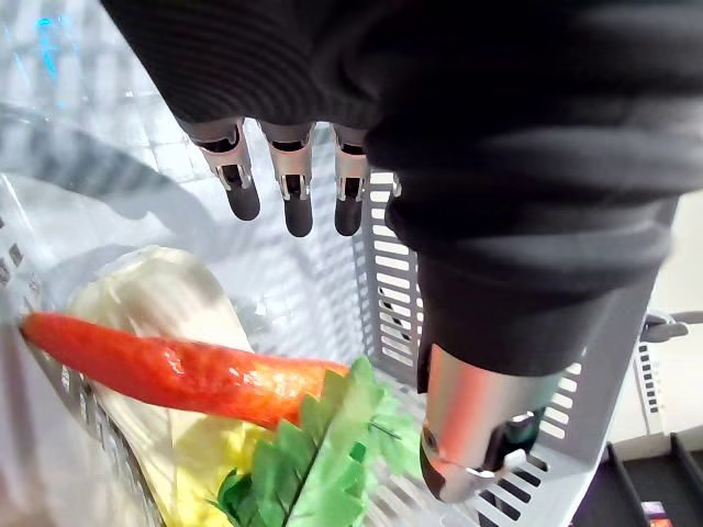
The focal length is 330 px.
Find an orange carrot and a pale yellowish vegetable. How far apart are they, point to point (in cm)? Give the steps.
Orange carrot: pixel (188, 368), depth ≈ 14.6 cm
Pale yellowish vegetable: pixel (166, 302), depth ≈ 18.0 cm
Gap in the image plane ≈ 3.9 cm
Depth gap = 18.0 - 14.6 = 3.4 cm
Straight-line distance = √(gap in the image plane² + depth gap²) = √(3.9² + 3.4²) = 5.2 cm
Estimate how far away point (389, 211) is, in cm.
7.2
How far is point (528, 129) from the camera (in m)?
0.05
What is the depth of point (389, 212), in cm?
7.2
